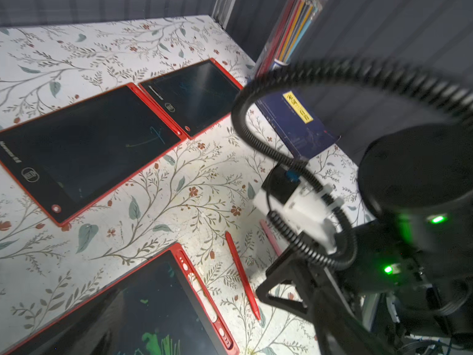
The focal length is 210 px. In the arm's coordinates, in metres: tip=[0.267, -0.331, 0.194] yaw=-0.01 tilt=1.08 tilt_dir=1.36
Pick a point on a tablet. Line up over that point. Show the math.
Tablet: pixel (145, 317)
Going straight down, the gripper lands at: (163, 315)
Offset right in the image ≈ -0.019 m
Offset up in the image ≈ -0.002 m
Image right, in the arm's axes = (cos(yaw), sin(yaw)) = (cos(-0.01), sin(-0.01)) = (1.000, -0.010)
Image up, in the arm's axes = (-sin(yaw), cos(yaw)) = (0.010, 1.000)
Move = offset right × image right + offset up × image up = -0.019 × (1.000, -0.010) + (-0.002) × (0.010, 1.000) = (-0.019, -0.002) m
Goal = tip + move = (0.267, -0.331) + (-0.019, -0.002) = (0.248, -0.333) m
Distance to move = √((-0.019)² + (-0.002)²) = 0.019 m
Lined up already (within 0.02 m)? 0.019 < 0.02, so yes
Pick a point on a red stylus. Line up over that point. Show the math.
Red stylus: pixel (242, 275)
Going straight down, the gripper lands at: (163, 315)
Offset right in the image ≈ 0.103 m
Offset up in the image ≈ 0.045 m
Image right, in the arm's axes = (cos(yaw), sin(yaw)) = (cos(-0.01), sin(-0.01)) = (1.000, -0.010)
Image up, in the arm's axes = (-sin(yaw), cos(yaw)) = (0.010, 1.000)
Move = offset right × image right + offset up × image up = 0.103 × (1.000, -0.010) + 0.045 × (0.010, 1.000) = (0.103, 0.044) m
Goal = tip + move = (0.267, -0.331) + (0.103, 0.044) = (0.370, -0.287) m
Distance to move = √(0.103² + 0.044²) = 0.112 m
Lined up already (within 0.02 m)? 0.112 ≥ 0.02, so no
